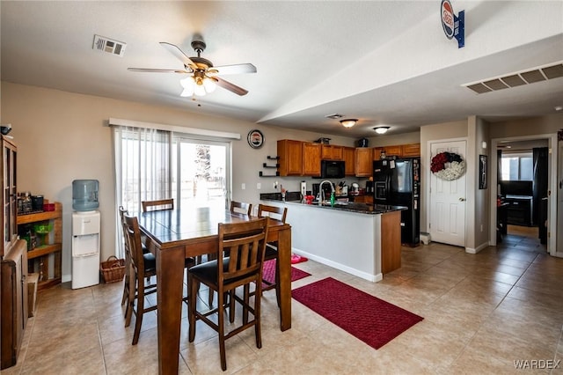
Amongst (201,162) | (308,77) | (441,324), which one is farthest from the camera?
(201,162)

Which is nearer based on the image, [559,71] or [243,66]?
[243,66]

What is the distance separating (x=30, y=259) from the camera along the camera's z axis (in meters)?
2.99

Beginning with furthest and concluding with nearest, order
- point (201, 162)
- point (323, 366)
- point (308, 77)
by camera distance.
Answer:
point (201, 162), point (308, 77), point (323, 366)

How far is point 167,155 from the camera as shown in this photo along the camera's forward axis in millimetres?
3941

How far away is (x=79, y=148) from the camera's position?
3.33 meters

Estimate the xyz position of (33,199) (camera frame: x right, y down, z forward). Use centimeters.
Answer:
(-284, 14, 292)

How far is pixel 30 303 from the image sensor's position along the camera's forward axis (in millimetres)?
2432

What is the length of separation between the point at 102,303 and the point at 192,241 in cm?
179

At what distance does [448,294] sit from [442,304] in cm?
29

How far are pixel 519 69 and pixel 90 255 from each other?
500cm

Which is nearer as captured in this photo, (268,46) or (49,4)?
(49,4)

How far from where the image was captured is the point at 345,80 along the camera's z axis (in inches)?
125

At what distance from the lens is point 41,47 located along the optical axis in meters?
2.30

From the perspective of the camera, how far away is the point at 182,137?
4211 mm

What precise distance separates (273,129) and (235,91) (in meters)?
2.82

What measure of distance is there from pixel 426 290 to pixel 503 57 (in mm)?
2439

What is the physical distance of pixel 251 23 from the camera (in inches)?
86.4

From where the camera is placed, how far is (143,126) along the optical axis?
3668mm

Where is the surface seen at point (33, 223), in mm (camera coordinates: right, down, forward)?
(-2915, 419, 2992)

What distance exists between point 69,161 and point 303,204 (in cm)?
331

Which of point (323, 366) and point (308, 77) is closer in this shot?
point (323, 366)

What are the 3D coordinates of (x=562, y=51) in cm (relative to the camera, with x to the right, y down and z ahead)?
(224, -108, 202)
